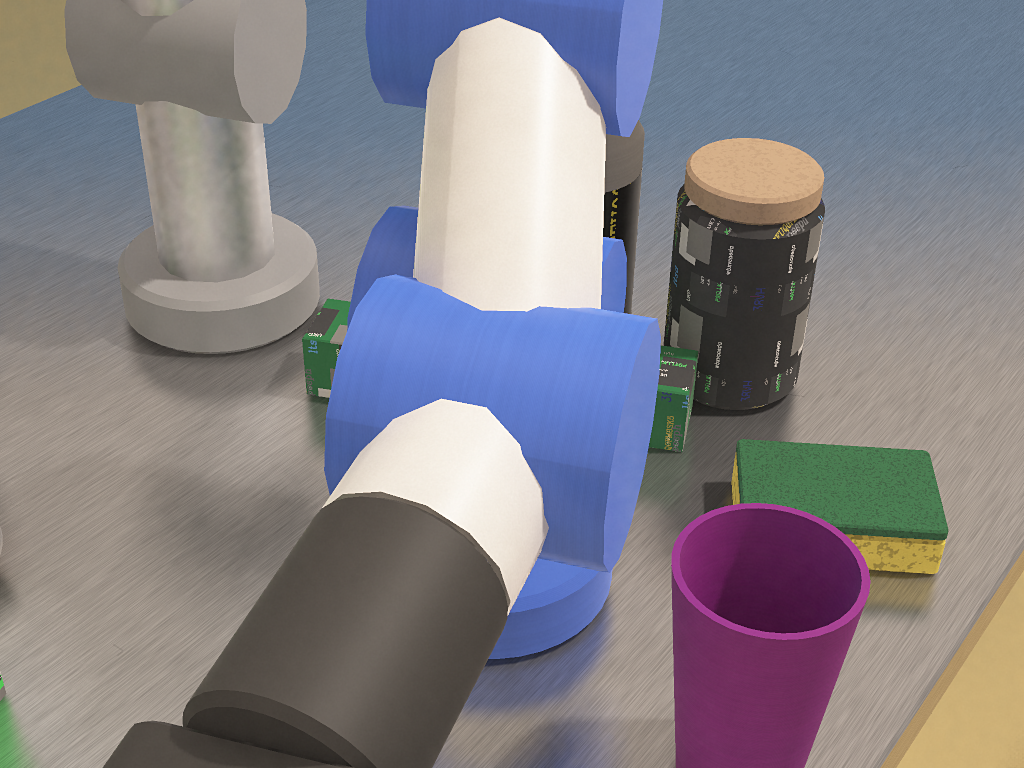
Is the cup at [752, 672] set back farther from the camera than the sponge at [852, 496]? Reply YES or NO.
Answer:
NO
Is the spot at [745, 344] set back farther from the camera than the spot at [503, 430]? Reply YES or NO.
Answer:
YES
Is the spot at [516, 655] set back farther from the camera than the jar at [744, 268]? Reply YES or NO.
Answer:
NO
Is the spot at [701, 198] set back farther from the camera than the spot at [646, 707]? Reply YES or NO.
Answer:
YES
